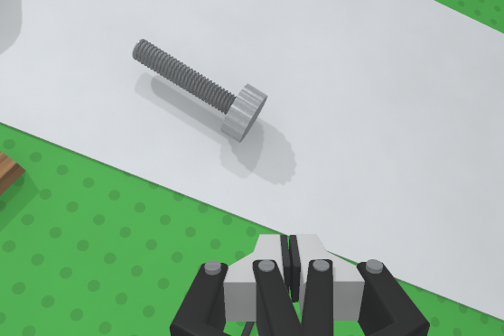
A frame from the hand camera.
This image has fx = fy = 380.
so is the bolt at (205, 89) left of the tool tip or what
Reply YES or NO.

YES

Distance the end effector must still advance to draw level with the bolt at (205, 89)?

3.7 in

